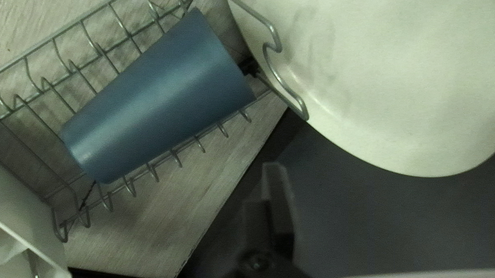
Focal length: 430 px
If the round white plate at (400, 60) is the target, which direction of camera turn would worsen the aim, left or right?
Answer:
left
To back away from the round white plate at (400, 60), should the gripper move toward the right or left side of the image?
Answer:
left
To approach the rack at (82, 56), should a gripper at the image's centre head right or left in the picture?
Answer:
left
